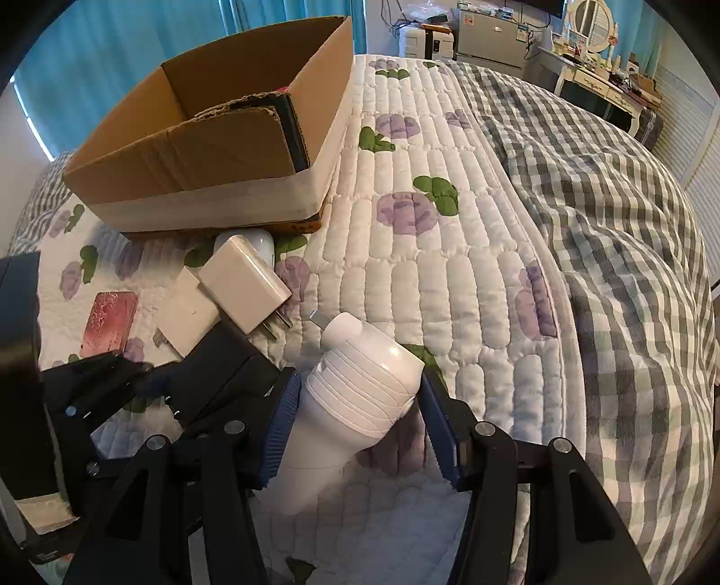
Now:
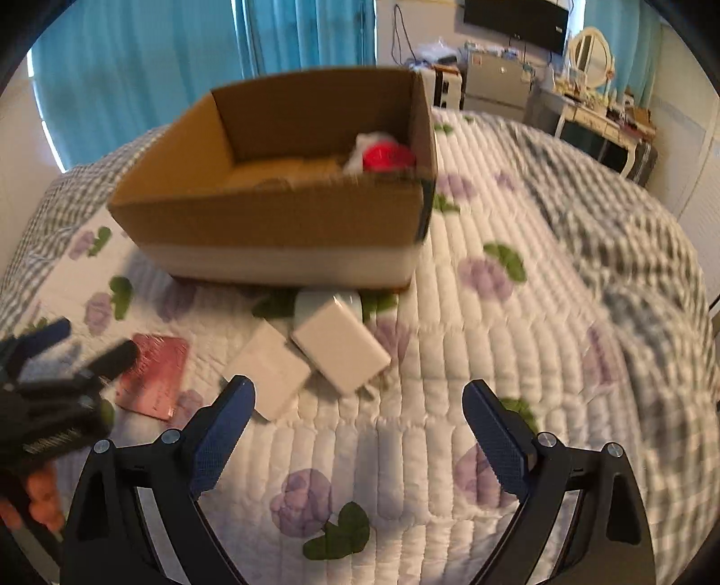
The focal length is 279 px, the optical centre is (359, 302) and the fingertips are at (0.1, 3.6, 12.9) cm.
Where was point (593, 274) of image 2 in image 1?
[552, 211]
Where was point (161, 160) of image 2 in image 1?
[113, 129]
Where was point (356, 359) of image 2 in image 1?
[253, 298]
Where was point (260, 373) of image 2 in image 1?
[177, 315]
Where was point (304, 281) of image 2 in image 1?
[216, 224]
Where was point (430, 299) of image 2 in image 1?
[338, 235]
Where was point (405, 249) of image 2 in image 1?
[290, 180]
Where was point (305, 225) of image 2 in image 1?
[194, 168]
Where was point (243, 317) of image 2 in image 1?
[176, 267]
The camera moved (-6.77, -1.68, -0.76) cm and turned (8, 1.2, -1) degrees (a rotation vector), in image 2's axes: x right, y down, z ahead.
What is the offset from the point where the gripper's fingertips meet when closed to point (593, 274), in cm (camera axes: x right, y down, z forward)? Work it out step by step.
In image 1: (552, 211)
Lens distortion: too large to triangulate
Estimated depth ≈ 18.3 cm
Right of the camera ≈ 21.0 cm
Down from the camera ≈ -2.5 cm
Offset = (right, down, depth) - fingertips = (21.0, -2.5, 18.3) - (0.1, 3.6, 12.9) = (20.9, -6.1, 5.4) cm
If I closed now, would that point be between the fingertips? no
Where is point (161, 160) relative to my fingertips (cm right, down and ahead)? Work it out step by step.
In image 1: (113, 129)
Lens distortion: too large to triangulate
Estimated depth ≈ 17.1 cm
Right of the camera ≈ -17.0 cm
Down from the camera ≈ -12.2 cm
Offset = (right, down, depth) - fingertips = (-17.0, -12.2, 17.1) - (0.1, 3.6, 12.9) = (-17.1, -15.8, 4.2) cm
If I closed now, would that point be between the fingertips? no
